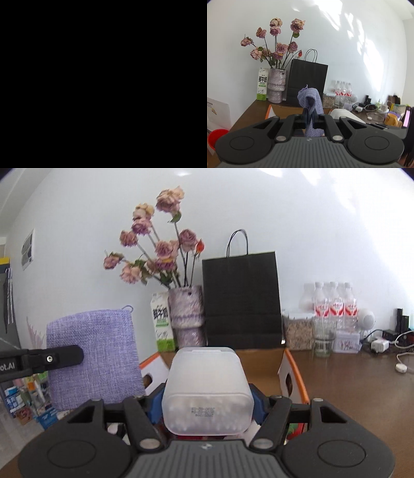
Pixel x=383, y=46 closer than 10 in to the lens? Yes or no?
no
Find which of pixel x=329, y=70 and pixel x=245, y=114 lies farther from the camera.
pixel x=329, y=70
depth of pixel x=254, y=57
approximately 18.4 in
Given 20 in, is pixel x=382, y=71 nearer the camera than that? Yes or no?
no
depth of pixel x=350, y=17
approximately 29.1 in
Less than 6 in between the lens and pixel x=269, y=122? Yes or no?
yes
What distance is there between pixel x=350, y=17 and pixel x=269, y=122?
approximately 42.9 in
